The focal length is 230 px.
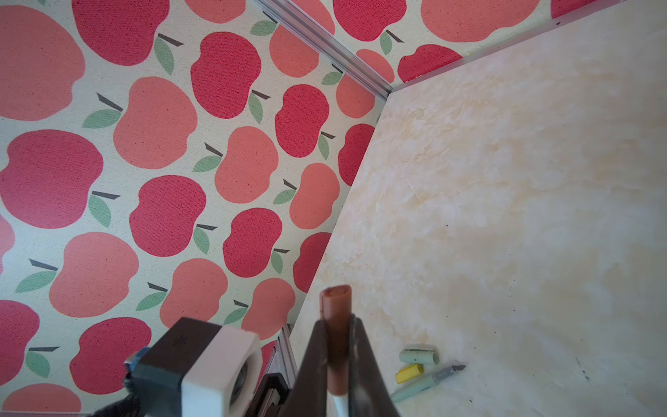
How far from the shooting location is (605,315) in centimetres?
19.2

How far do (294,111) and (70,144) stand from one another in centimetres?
46.8

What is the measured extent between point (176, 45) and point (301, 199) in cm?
43.7

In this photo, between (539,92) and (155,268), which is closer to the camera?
(539,92)

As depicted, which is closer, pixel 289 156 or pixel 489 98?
pixel 489 98

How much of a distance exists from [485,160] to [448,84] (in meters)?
0.205

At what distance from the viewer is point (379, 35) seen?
0.538 meters

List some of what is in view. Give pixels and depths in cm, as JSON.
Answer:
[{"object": "dark-tipped pale sage pen", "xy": [426, 383], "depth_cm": 28.7}, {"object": "brown cap", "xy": [337, 339], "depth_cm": 9.0}]

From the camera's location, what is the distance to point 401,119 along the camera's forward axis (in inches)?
22.08

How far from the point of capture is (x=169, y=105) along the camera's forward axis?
0.522 metres

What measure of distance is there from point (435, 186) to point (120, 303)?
0.731 metres

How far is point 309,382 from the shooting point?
63mm

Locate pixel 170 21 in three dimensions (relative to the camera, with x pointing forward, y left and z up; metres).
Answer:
(0.502, 0.361, 0.358)

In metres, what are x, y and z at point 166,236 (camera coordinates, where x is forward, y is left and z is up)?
(0.556, 0.406, -0.085)

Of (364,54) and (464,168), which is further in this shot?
(364,54)

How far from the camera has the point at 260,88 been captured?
593mm

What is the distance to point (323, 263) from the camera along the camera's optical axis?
0.636 meters

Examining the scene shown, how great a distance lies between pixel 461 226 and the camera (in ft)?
1.084
